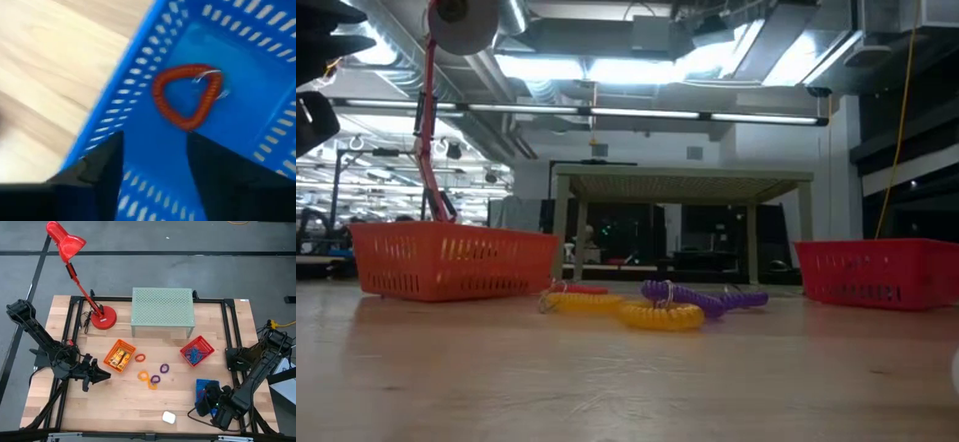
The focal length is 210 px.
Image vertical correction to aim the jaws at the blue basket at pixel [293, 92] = Up
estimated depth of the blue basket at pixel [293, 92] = 15 centimetres
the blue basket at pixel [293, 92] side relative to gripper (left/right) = Right
